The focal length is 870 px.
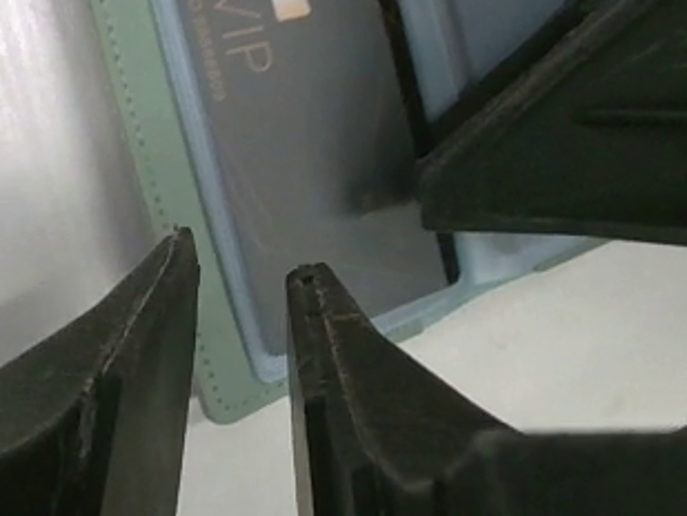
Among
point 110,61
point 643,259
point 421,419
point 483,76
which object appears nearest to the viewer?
point 421,419

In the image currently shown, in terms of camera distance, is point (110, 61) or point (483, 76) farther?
point (483, 76)

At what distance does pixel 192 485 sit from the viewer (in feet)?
0.649

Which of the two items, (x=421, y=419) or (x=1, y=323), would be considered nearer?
(x=421, y=419)

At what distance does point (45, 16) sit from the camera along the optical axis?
17.3 centimetres

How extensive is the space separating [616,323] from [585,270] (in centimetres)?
2.0

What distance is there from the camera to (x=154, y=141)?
0.592ft

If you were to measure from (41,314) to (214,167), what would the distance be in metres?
0.047

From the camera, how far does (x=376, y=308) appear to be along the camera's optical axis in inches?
8.01

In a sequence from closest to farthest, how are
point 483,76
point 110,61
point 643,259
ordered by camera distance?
point 110,61 → point 483,76 → point 643,259

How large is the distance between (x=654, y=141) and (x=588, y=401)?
0.108 metres

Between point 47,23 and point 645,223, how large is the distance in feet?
0.412

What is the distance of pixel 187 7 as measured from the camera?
0.590 feet

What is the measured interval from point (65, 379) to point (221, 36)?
110mm

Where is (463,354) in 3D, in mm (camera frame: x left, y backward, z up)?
(-31, -231, -24)

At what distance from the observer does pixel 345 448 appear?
7.4 cm

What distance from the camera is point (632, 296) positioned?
0.850 ft

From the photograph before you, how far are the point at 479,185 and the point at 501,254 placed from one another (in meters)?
0.048

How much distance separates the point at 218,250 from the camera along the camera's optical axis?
18.5cm

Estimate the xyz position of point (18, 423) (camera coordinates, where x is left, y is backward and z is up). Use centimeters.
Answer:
(3.0, -7.9, -1.5)

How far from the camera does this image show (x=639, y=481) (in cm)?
3.4

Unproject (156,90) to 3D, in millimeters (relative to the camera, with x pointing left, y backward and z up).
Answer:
(40, -180, 36)
